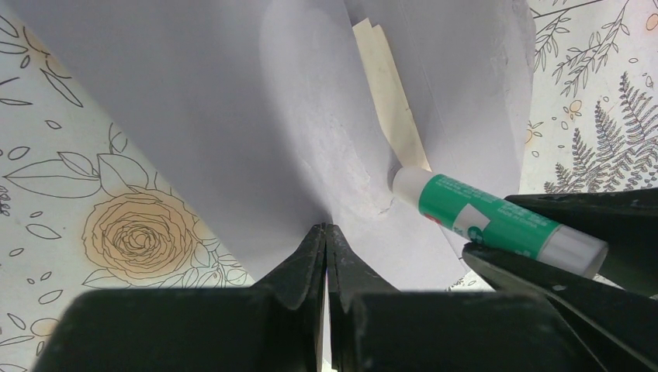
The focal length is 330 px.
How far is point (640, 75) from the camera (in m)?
0.184
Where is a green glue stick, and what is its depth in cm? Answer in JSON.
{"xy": [496, 224], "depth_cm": 11.3}
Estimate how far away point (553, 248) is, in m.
0.100
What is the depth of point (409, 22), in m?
0.130
